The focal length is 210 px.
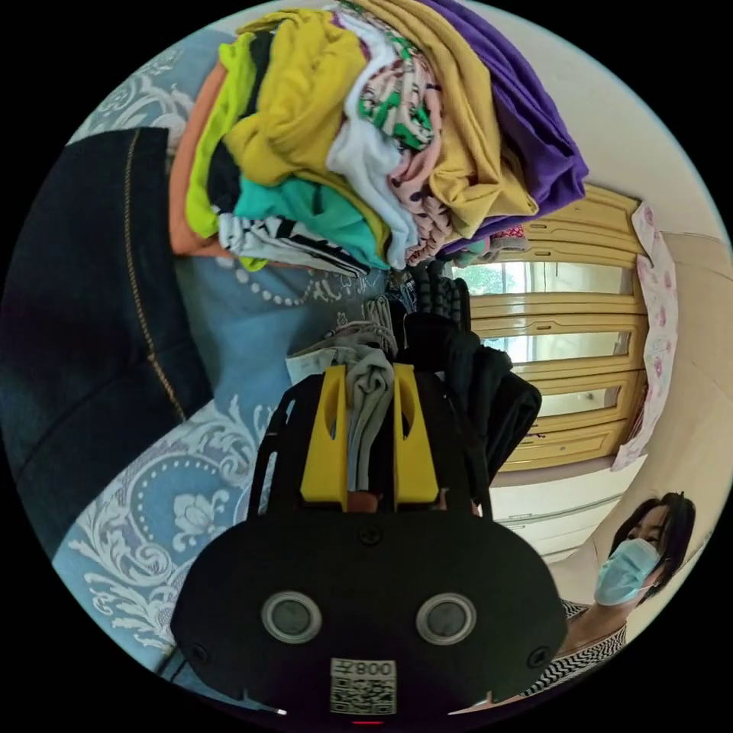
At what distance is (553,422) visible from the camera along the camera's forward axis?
4.650ft

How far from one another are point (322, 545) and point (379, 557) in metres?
0.01

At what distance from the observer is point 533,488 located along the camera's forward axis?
1658 millimetres

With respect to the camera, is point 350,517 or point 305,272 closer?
point 350,517

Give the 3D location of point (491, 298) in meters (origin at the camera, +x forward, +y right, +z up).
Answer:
(1.230, 0.803, 0.495)

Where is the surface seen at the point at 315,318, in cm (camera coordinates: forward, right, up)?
(32.9, -8.5, 8.7)

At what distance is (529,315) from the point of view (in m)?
1.19

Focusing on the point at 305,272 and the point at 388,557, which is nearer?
the point at 388,557

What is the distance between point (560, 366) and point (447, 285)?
55.83 inches

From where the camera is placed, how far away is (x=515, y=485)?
1.69 m

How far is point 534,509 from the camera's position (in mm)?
1827

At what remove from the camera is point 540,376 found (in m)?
1.32

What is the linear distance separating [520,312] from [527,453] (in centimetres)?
131.0

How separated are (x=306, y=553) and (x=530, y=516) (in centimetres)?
330.4

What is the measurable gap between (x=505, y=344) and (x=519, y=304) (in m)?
0.30

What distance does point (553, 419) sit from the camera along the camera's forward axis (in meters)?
1.41

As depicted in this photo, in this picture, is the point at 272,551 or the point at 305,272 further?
the point at 305,272

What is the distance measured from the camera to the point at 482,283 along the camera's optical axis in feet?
4.04

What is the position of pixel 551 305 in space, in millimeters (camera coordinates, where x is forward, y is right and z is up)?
(1106, 1246, 467)

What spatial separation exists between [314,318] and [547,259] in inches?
60.89

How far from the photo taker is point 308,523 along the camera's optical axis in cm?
4.9
